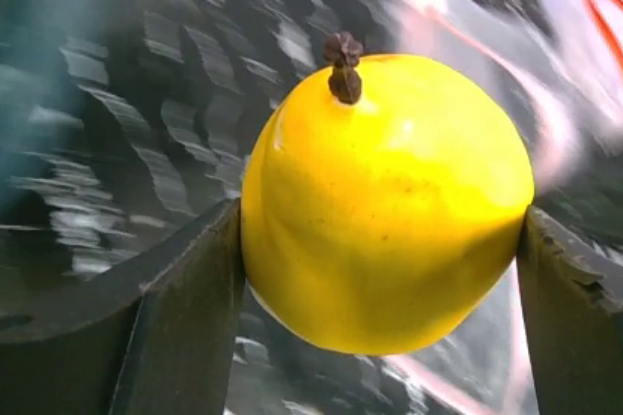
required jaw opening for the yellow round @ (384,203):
64 millimetres
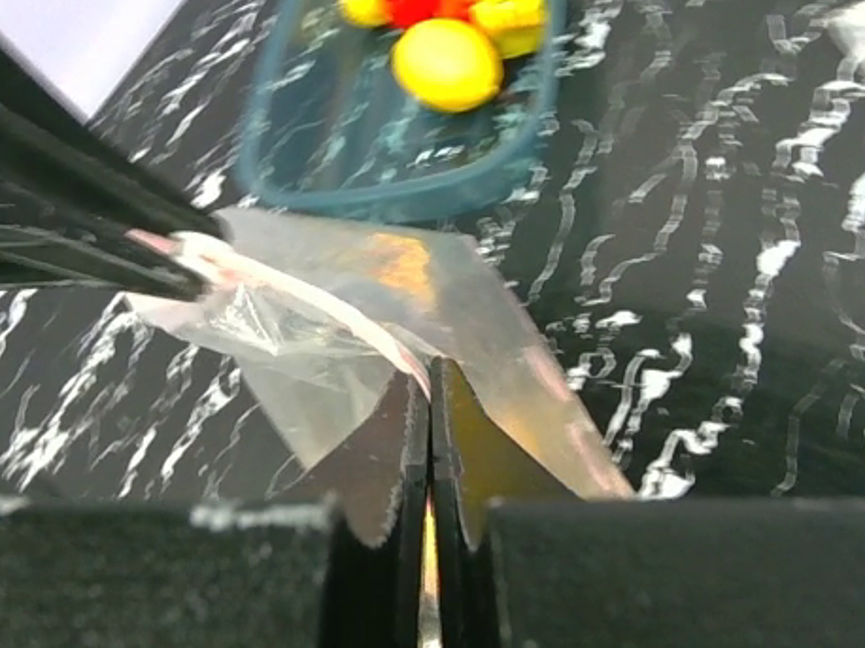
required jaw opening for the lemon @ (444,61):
83 millimetres
